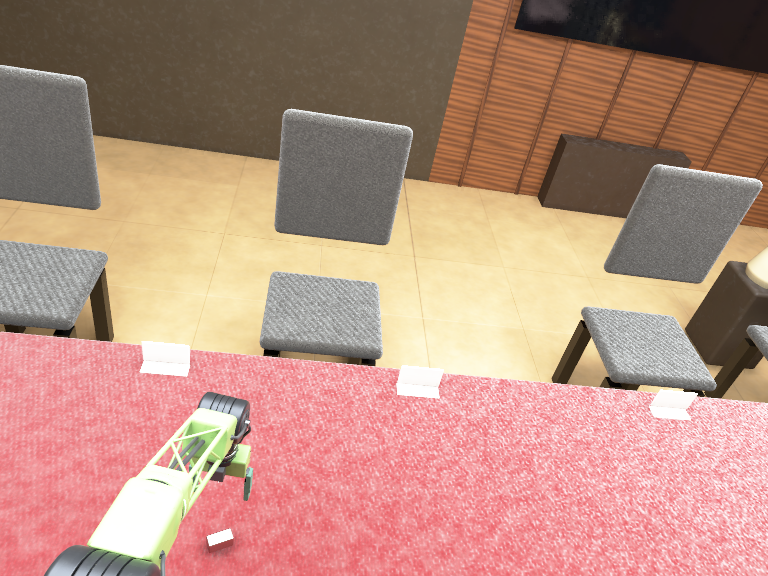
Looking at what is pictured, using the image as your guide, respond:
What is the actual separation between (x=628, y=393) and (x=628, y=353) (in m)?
0.612

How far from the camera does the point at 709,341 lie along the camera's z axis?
3.584m

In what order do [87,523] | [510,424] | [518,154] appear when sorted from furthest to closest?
1. [518,154]
2. [510,424]
3. [87,523]

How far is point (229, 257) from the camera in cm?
360.2

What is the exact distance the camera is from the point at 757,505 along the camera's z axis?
188.1 cm

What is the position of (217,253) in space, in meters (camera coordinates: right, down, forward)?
(-0.984, -0.204, 3.612)

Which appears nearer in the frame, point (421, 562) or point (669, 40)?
point (421, 562)

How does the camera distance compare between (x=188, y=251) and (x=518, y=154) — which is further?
(x=518, y=154)

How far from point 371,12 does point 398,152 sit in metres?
2.071

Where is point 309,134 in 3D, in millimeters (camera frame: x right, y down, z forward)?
(-282, -581, 2312)

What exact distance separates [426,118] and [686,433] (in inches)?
119.87

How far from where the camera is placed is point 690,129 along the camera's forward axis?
4.614 meters

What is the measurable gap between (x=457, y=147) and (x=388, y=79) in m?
0.743

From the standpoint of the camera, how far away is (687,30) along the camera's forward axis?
13.429 ft

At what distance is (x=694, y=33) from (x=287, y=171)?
3.248m

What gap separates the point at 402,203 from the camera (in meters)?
4.456

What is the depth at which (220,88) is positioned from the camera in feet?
14.002

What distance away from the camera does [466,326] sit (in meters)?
3.490

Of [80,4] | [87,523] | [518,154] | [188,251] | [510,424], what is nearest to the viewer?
[87,523]

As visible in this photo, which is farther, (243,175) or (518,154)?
(518,154)

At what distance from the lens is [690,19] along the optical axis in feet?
13.286

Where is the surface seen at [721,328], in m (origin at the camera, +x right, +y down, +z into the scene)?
(1.930, 0.232, 3.496)

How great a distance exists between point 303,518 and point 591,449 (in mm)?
941
